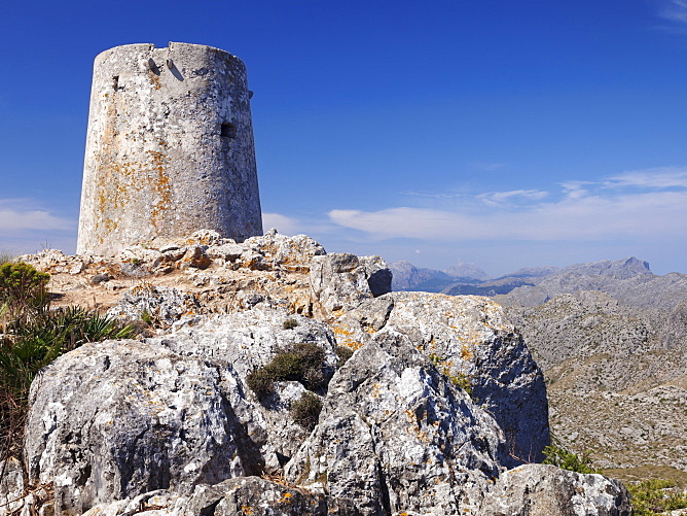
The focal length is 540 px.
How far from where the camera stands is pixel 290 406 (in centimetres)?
741

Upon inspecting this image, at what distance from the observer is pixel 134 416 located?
6231 mm

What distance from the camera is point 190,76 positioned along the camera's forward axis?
15965mm

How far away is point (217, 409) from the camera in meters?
6.67

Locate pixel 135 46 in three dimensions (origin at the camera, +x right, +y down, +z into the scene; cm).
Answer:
(-616, -624, 1606)

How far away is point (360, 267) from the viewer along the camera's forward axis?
441 inches

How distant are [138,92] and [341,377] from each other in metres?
12.7

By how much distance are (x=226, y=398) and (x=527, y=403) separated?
183 inches

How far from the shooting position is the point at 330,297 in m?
10.8

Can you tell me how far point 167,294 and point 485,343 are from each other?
632 cm

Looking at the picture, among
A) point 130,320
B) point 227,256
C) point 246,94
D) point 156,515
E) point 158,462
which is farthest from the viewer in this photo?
point 246,94

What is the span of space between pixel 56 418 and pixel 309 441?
2982 millimetres

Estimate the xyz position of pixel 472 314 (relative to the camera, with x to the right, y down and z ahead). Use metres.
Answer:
(2.13, 0.93, 8.92)

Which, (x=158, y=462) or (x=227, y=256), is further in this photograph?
(x=227, y=256)

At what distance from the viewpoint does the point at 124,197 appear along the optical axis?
1588cm

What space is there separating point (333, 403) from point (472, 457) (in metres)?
1.70

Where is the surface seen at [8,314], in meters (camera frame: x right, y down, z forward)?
(-6.08, 1.02, 10.04)

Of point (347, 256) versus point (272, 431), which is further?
point (347, 256)

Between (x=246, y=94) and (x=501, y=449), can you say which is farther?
(x=246, y=94)

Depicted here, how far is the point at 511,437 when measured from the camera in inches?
326

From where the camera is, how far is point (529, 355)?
28.5 feet

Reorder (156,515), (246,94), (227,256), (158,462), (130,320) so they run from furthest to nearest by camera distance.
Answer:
1. (246,94)
2. (227,256)
3. (130,320)
4. (158,462)
5. (156,515)

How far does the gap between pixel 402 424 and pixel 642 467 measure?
1470 inches
